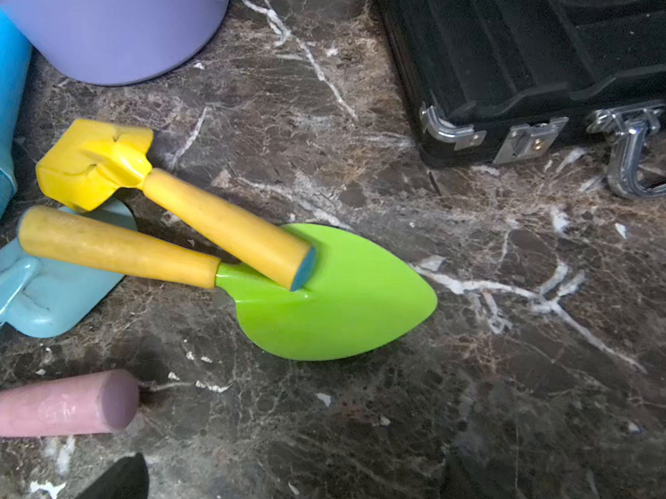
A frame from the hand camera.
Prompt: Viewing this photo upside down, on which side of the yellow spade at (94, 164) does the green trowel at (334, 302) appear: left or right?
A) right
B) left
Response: B

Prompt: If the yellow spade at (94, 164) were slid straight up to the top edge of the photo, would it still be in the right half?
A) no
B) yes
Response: A

